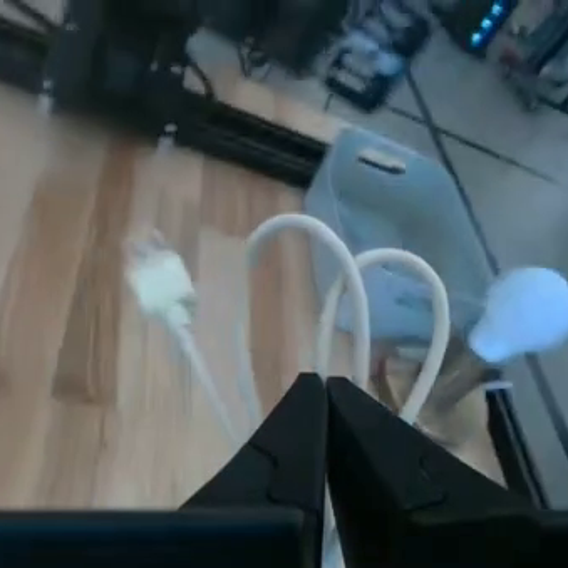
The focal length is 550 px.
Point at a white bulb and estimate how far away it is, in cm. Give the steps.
Location: (526, 324)
Endpoints: (510, 270), (532, 351)
Apparent span = √((532 − 510)² + (351 − 270)²) = 84 px
Physical span ≈ 5.8 cm
Distance from the camera = focal length × physical span ÷ apparent span = 550 × 5.8 ÷ 84 = 38.0 cm
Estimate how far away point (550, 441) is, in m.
1.966
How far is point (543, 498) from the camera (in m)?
0.428
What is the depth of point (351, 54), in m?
0.282
